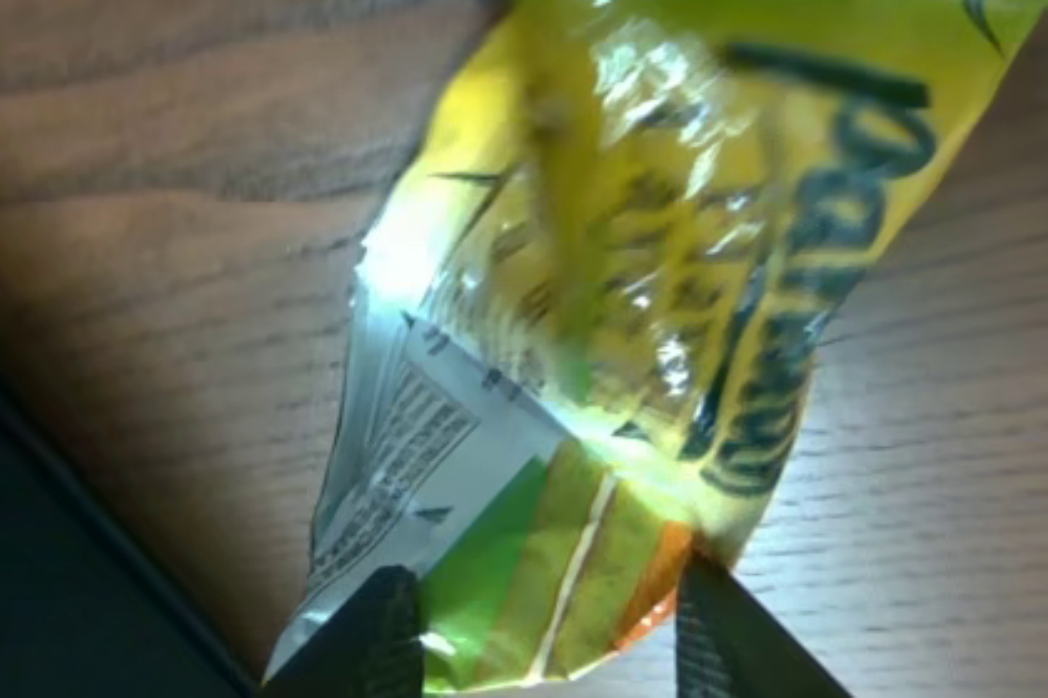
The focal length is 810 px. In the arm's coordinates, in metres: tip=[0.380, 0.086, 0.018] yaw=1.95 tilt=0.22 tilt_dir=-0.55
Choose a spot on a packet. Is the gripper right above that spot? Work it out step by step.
Packet: at (709, 110)
Where the gripper would land: (537, 624)
Error right in the picture ~ 0.014 m
Error up in the picture ~ 0.058 m
Picture right, in the arm's axes = (cos(yaw), sin(yaw)) = (cos(1.95), sin(1.95)) = (-0.370, 0.929)
Picture up, in the arm's axes = (-sin(yaw), cos(yaw)) = (-0.929, -0.370)
Move = error right * picture right + error up * picture up = 0.014 * (-0.370, 0.929) + 0.058 * (-0.929, -0.370) = (-0.059, -0.008) m
Target = tip + move = (0.380, 0.086) + (-0.059, -0.008) = (0.321, 0.078) m
Distance to move = sqrt((-0.059)**2 + (-0.008)**2) = 0.060 m
Lined up (within 0.02 m)? 0.060 >= 0.02, so no
